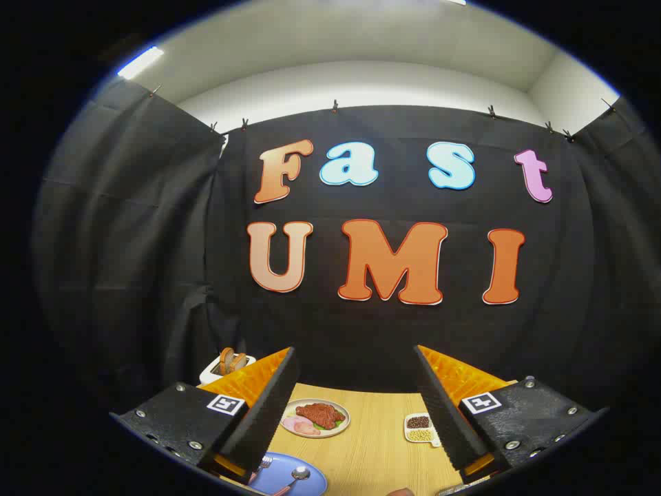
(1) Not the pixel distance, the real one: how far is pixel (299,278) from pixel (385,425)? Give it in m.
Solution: Close to 0.658 m.
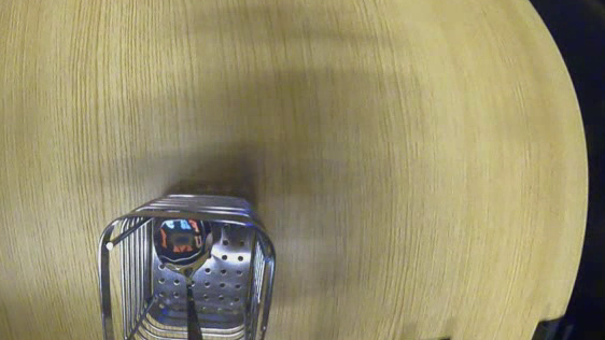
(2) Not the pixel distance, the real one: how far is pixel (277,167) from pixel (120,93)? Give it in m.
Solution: Close to 0.125 m.
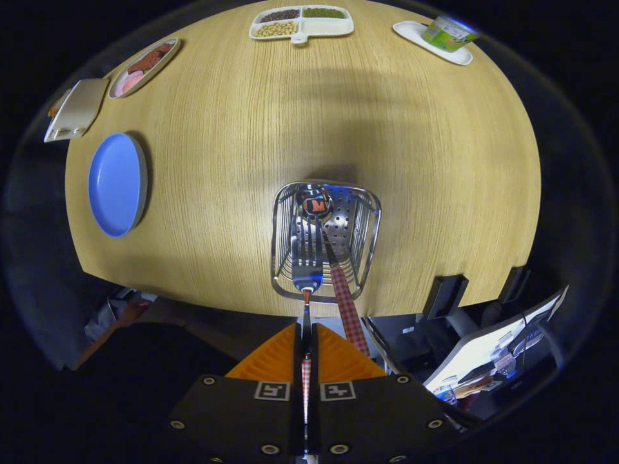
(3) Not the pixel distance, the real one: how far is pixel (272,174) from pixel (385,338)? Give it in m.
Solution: Close to 0.782 m.
